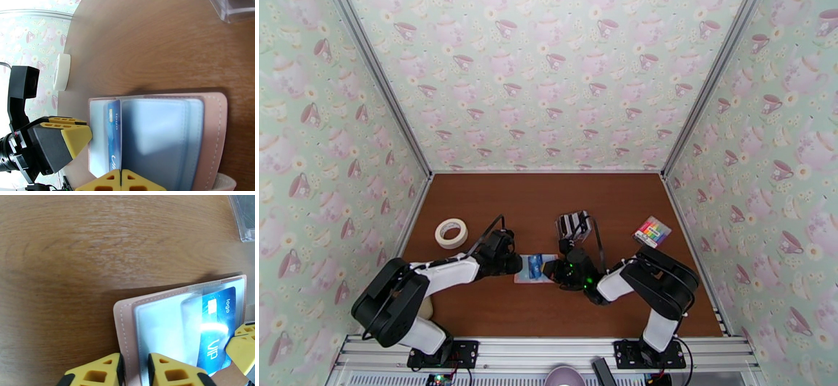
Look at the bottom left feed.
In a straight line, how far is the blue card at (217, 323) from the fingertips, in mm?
around 63 mm
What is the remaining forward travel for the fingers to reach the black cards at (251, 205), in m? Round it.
around 0.10 m
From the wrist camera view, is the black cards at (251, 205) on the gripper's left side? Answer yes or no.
no
